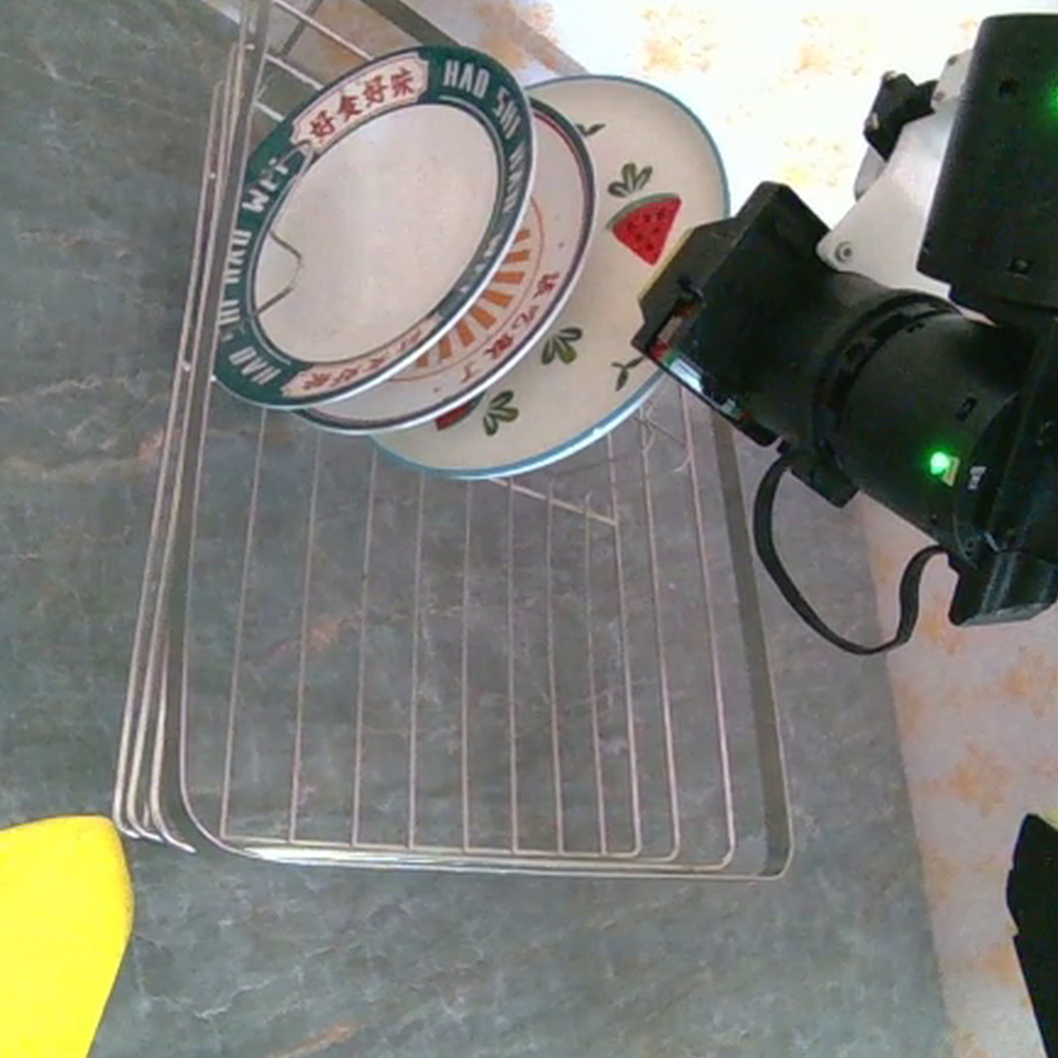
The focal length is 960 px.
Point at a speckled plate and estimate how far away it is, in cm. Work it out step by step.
Position in the image: (524, 299)
Opposite edges: (381, 428), (587, 155)
Span in the image = √((587 - 381)² + (428 - 155)²) = 342 px
Physical span ≈ 14.6 cm
Depth = focal length · physical span / span in the image = 960 · 14.6 / 342 = 41.0 cm
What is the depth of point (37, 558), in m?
0.370
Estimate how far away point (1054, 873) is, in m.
0.085
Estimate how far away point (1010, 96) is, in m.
0.210
